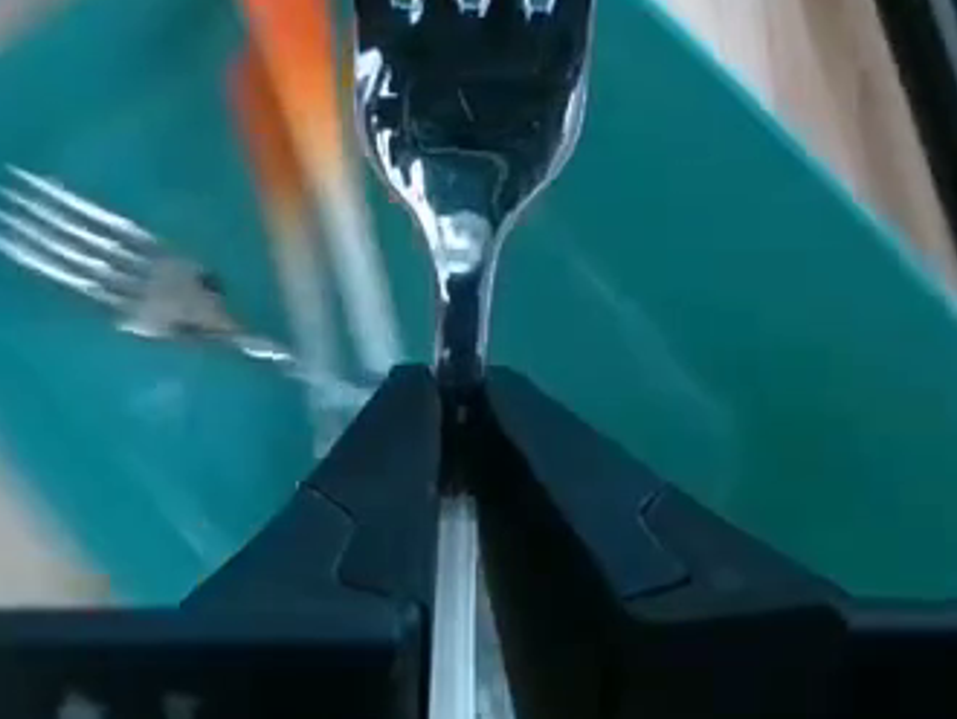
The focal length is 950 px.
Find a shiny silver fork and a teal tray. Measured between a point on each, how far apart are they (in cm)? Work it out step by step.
Shiny silver fork: pixel (50, 230), depth: about 22.8 cm
Teal tray: pixel (726, 317), depth: about 21.9 cm
Offset in the image plane: about 16.1 cm
Depth offset = 22.8 - 21.9 = 0.9 cm
Total distance = sqrt(offset in the image plane^2 + depth offset^2) = sqrt(16.1^2 + 0.9^2) = 16.1 cm
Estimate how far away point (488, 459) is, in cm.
9.3
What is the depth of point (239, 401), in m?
0.23
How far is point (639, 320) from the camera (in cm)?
23.9
